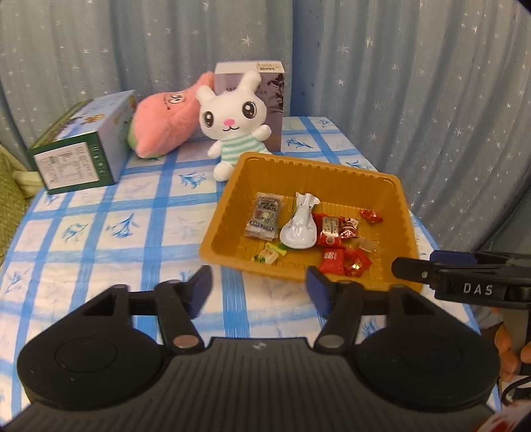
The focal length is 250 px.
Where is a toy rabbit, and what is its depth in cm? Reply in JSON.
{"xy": [231, 117], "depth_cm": 39.6}
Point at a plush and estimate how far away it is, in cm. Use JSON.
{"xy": [165, 120], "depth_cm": 45.5}
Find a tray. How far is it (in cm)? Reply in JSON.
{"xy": [343, 189], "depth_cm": 39.9}
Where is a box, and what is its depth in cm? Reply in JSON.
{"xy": [83, 150], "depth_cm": 38.4}
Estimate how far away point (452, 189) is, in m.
0.840
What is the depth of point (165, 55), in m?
0.578
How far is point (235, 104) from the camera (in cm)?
39.0
